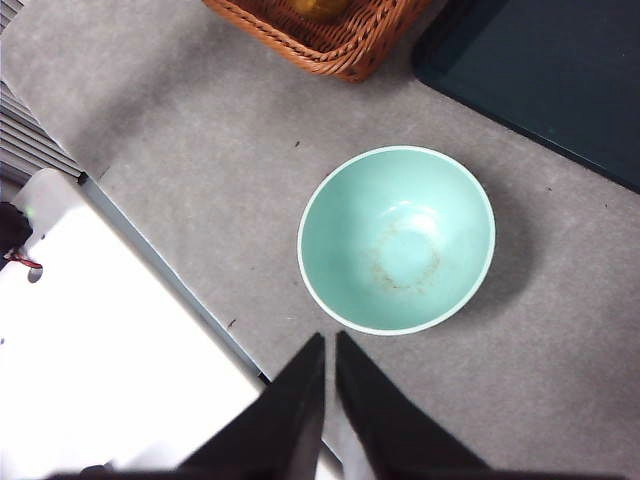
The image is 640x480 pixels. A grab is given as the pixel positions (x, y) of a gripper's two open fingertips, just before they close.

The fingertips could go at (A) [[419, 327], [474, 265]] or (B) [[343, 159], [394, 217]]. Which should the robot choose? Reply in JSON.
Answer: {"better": "B", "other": "too_narrow"}

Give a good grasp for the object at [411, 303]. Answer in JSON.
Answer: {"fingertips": [[311, 307], [366, 270]]}

